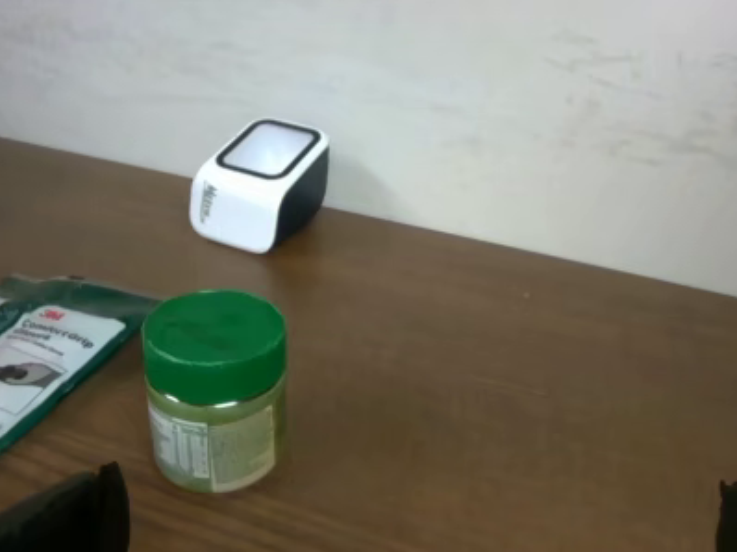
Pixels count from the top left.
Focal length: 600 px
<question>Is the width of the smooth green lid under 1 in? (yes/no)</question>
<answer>No.</answer>
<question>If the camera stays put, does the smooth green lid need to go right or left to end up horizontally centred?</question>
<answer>Right.</answer>
